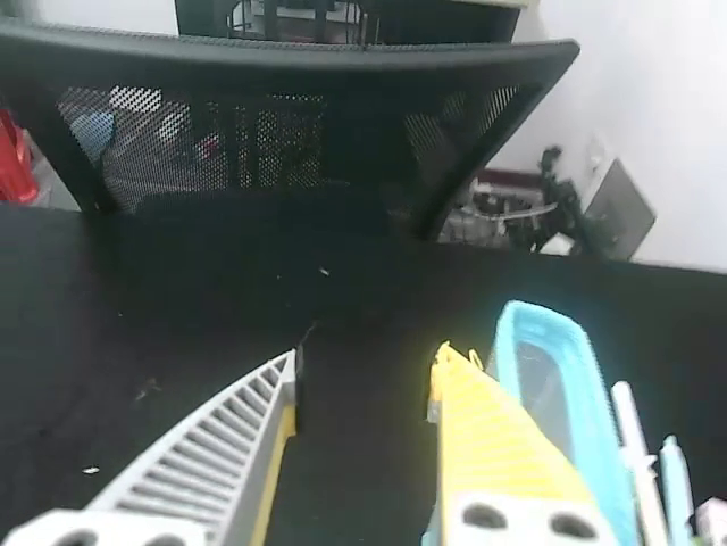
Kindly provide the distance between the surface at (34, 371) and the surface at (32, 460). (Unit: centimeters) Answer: About 7.5 centimetres.
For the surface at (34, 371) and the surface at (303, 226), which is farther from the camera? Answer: the surface at (303, 226)
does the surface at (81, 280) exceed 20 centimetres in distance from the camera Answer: yes
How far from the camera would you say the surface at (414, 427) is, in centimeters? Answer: 38.3 centimetres.
